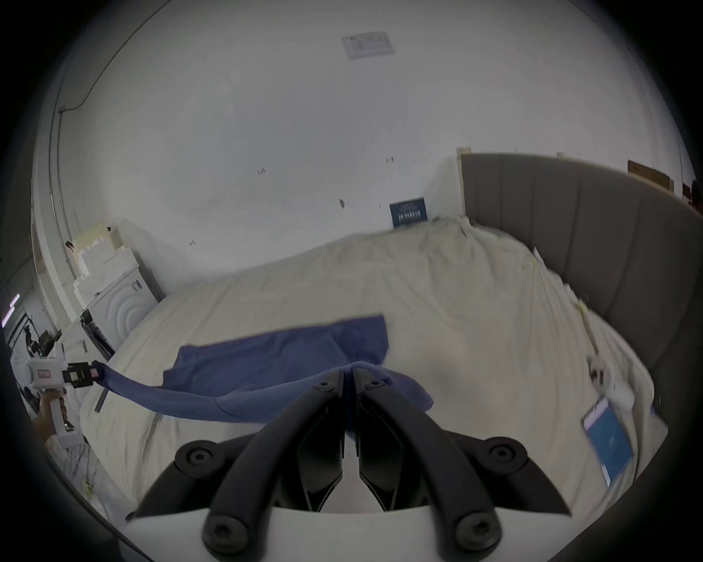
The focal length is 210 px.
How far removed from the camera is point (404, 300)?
0.476 metres

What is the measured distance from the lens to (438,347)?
0.340m

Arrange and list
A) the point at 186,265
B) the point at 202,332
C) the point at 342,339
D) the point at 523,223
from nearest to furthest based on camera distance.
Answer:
the point at 342,339, the point at 523,223, the point at 202,332, the point at 186,265

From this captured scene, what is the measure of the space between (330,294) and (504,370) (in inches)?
18.48

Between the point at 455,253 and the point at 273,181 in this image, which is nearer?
the point at 455,253

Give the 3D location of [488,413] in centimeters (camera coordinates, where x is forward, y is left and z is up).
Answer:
(21.5, -19.5, -18.8)

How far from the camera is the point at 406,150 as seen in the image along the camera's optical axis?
826 millimetres

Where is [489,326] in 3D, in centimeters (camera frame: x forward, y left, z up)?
(33.1, -25.9, -8.4)

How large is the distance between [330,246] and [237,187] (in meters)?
0.595

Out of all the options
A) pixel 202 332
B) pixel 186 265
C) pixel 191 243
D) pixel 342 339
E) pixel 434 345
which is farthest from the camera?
pixel 186 265

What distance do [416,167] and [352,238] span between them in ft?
1.545

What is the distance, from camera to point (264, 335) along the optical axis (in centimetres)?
49.2

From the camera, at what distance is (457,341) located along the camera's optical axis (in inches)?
13.19

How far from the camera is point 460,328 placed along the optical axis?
0.354 metres

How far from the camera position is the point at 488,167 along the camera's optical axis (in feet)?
1.804

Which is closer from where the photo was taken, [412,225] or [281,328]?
[281,328]

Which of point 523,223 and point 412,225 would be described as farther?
point 412,225

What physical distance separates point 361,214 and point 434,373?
0.845m

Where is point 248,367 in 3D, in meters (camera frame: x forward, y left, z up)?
(0.416, 0.237, -0.199)

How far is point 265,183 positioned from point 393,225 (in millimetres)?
678

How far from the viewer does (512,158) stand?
41.6 cm

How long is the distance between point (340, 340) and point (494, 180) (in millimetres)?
694

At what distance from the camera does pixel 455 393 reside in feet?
0.858
